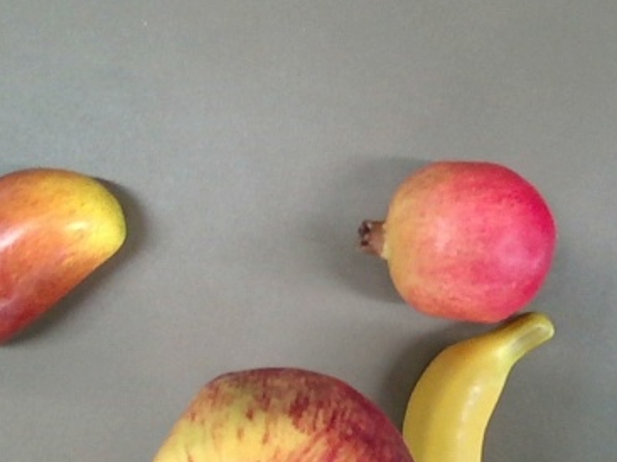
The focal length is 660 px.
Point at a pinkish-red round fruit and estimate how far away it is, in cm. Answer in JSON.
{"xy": [464, 241], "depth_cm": 27.0}
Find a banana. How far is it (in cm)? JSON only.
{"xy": [461, 386], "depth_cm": 31.5}
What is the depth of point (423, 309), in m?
0.296
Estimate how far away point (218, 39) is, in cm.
32.9
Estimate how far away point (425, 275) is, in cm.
27.9
